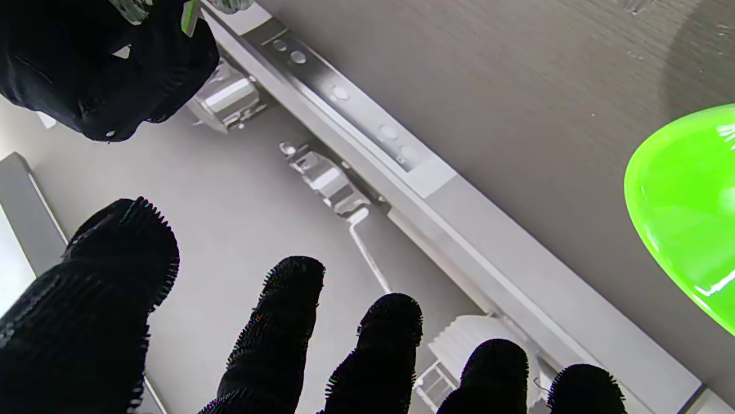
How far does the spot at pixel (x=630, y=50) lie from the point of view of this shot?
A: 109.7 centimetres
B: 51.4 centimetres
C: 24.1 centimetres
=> C: 24.1 centimetres
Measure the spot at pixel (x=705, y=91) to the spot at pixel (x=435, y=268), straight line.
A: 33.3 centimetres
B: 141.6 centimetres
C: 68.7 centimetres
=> A: 33.3 centimetres
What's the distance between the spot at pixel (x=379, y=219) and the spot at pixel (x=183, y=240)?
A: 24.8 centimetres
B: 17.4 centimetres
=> A: 24.8 centimetres
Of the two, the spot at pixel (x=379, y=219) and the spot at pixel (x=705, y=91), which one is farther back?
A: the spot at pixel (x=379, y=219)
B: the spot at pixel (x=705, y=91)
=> A: the spot at pixel (x=379, y=219)
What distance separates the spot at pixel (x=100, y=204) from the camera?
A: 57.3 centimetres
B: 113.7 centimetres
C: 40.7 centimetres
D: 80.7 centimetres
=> A: 57.3 centimetres
